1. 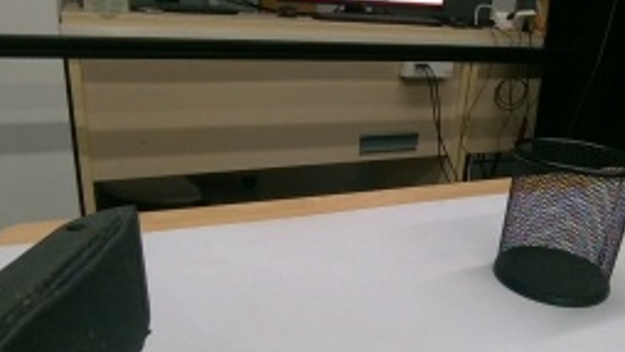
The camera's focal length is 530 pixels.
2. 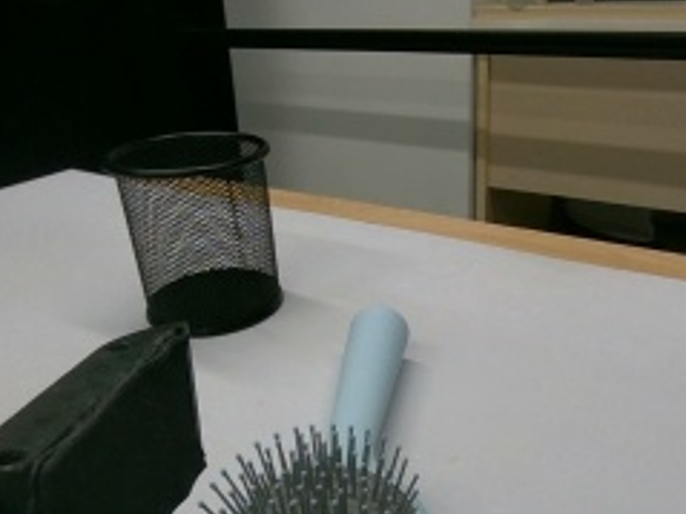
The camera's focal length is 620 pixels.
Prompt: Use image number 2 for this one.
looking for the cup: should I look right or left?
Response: Left.

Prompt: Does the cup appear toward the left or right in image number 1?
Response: Right.

